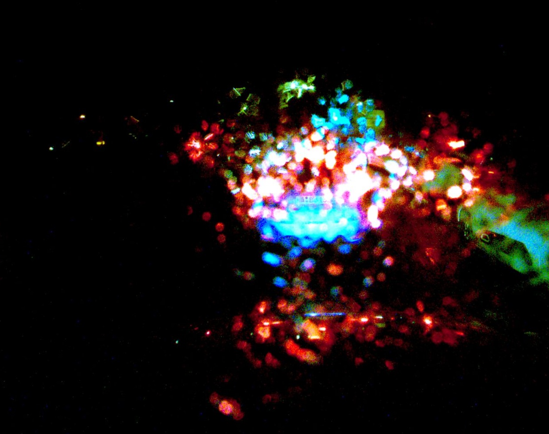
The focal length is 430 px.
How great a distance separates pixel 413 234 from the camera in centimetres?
757

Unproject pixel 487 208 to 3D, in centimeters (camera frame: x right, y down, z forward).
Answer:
(261, -8, 499)

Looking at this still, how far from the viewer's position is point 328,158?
581cm

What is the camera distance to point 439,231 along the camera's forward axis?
775 cm

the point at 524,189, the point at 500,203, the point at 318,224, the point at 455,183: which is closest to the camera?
the point at 524,189

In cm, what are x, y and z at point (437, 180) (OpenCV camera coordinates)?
(376, -78, 946)

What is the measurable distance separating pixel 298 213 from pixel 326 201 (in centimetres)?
40

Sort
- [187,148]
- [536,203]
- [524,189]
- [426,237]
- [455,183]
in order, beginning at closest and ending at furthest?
[536,203] → [524,189] → [426,237] → [455,183] → [187,148]

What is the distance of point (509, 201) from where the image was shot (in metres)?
4.30

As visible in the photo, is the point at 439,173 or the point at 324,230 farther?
the point at 439,173

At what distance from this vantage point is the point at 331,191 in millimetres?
5734

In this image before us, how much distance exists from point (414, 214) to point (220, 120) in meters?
56.5

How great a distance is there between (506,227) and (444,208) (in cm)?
522

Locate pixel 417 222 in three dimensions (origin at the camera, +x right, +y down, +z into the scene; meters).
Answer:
(2.97, 0.15, 8.69)

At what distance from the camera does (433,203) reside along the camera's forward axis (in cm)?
962

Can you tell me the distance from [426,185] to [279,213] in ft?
16.4

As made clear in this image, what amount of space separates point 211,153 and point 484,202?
127 feet

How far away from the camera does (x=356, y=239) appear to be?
5.68 metres

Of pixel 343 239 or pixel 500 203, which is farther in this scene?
pixel 343 239

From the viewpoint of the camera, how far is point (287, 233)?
5.77m

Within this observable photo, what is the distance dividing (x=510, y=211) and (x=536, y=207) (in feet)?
1.79

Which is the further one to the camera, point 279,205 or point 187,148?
point 187,148

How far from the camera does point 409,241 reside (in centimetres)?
707
